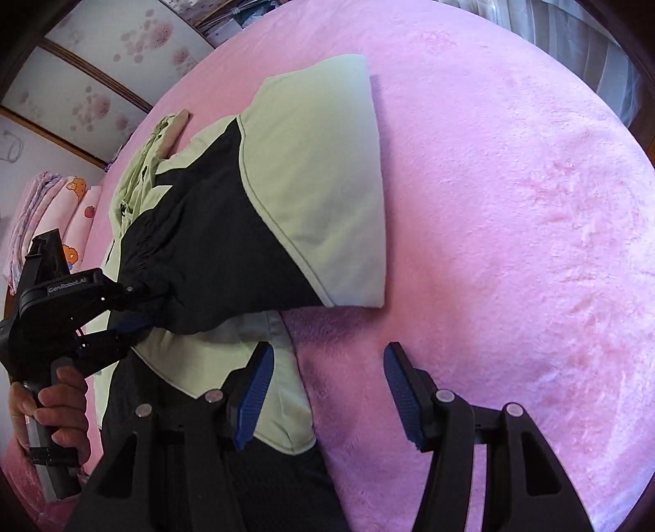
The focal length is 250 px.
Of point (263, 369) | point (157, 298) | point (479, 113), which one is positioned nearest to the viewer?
point (263, 369)

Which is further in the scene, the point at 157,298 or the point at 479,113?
the point at 157,298

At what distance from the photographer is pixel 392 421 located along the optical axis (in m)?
0.122

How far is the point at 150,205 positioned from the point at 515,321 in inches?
16.87

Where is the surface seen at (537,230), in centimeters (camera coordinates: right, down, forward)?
(11.5, -2.8, 10.2)

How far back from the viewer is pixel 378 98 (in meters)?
0.161

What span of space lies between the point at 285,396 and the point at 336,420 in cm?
3.5

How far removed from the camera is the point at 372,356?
13.5 centimetres

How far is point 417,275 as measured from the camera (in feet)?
0.430

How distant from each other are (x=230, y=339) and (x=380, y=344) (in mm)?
108

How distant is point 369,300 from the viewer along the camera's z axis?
132 millimetres

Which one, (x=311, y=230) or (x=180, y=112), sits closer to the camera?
(x=311, y=230)

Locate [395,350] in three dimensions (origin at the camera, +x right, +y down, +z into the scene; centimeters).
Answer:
(3.0, 3.1, 10.8)

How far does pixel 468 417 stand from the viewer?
0.060 m

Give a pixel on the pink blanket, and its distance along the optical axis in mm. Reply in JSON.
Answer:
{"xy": [512, 205], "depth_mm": 111}

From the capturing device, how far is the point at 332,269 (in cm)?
12.8

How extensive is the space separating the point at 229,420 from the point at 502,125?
0.222m

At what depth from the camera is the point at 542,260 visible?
9.9 cm

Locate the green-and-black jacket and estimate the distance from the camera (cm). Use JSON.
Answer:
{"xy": [311, 213], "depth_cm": 13.0}
